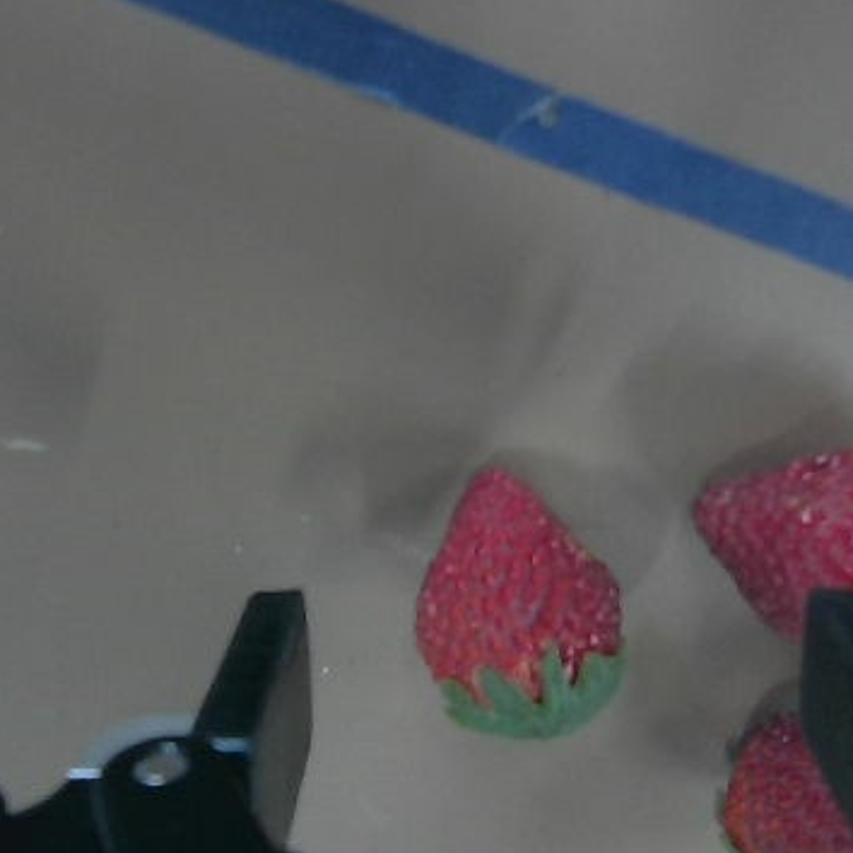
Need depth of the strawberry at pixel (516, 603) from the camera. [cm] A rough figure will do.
16cm
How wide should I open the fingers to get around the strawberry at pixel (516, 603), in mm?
29mm
